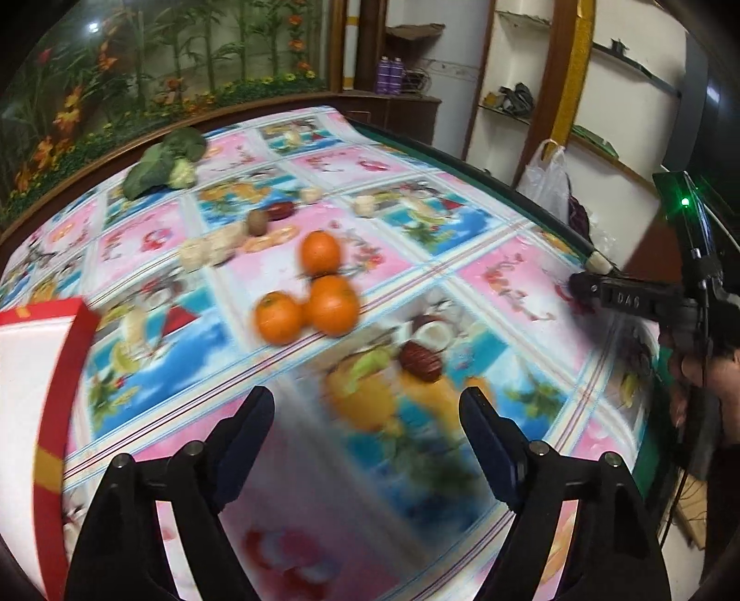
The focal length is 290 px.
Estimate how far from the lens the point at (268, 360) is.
0.149 m.

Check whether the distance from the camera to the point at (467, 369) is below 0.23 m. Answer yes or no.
Yes.

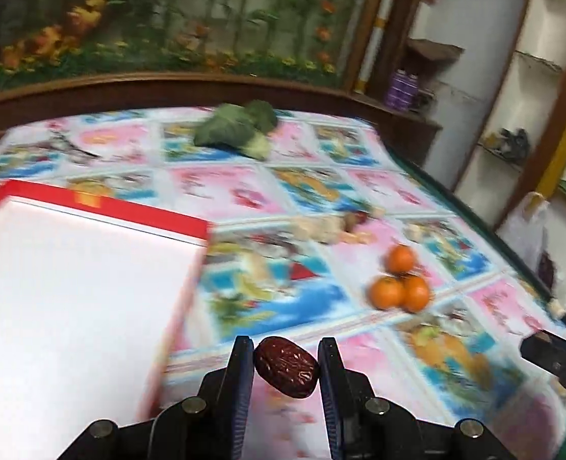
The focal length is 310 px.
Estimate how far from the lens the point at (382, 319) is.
0.250 m.

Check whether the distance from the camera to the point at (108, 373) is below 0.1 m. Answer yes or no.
No.

